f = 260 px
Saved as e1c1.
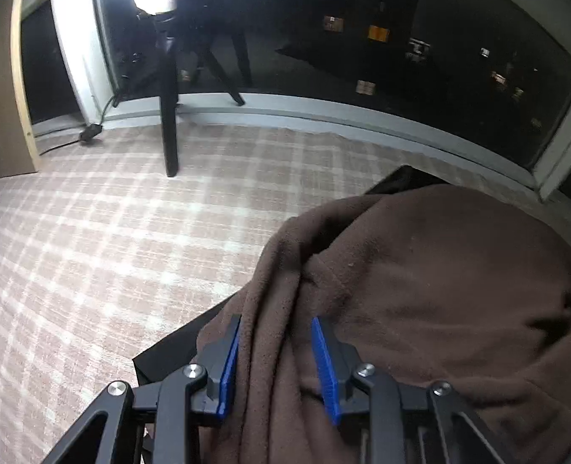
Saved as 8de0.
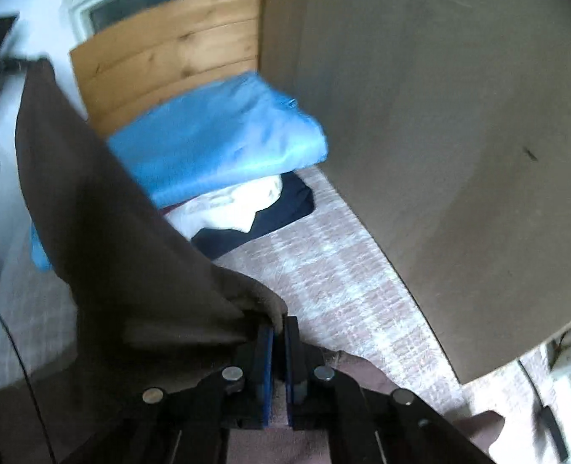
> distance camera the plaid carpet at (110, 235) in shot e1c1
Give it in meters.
0.231 meters
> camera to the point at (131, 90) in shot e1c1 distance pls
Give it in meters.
0.354 meters
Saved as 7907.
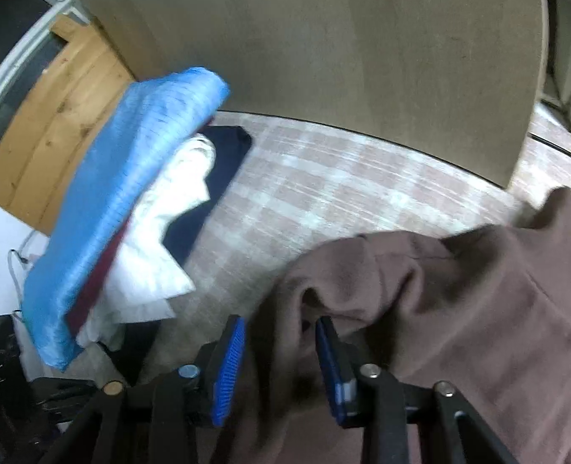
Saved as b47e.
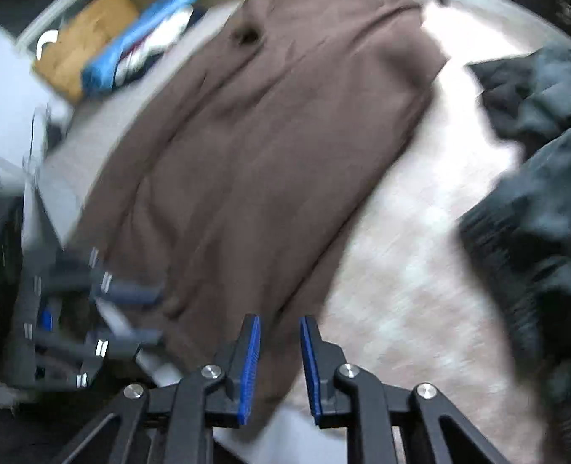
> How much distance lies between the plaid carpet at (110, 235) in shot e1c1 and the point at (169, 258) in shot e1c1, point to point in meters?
0.084 meters
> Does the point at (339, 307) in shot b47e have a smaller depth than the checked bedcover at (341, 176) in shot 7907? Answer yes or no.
yes
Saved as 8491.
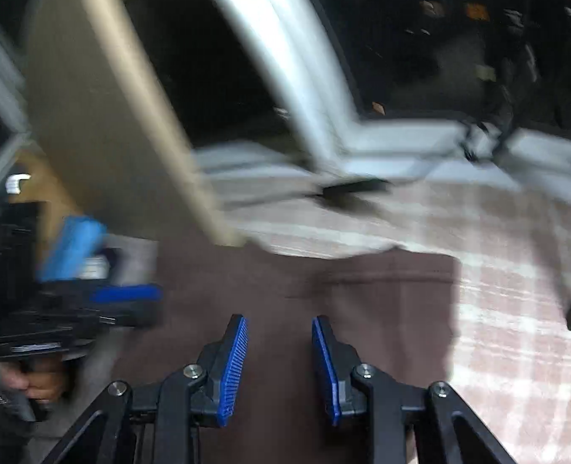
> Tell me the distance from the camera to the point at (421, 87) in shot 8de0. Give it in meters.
0.158 meters
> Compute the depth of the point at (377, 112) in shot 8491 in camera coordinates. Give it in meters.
0.253 meters
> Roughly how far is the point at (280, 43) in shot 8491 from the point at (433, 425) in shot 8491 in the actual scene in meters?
0.250 meters
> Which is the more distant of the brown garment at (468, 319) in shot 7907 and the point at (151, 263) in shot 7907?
the point at (151, 263) in shot 7907
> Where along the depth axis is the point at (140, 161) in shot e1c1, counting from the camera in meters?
0.301 meters
